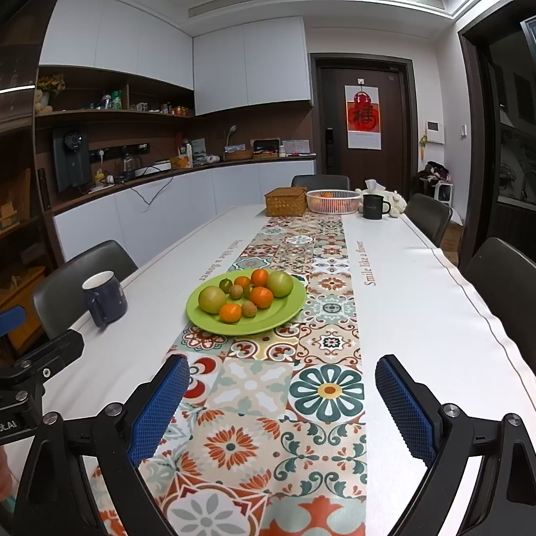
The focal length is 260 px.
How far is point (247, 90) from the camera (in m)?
1.644
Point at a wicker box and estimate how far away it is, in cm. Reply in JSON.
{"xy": [282, 201], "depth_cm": 103.1}
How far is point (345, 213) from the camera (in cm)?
105.4
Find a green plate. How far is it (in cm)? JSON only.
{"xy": [282, 309], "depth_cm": 43.2}
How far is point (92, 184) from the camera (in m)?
1.174
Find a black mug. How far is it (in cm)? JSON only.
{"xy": [105, 298], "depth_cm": 41.0}
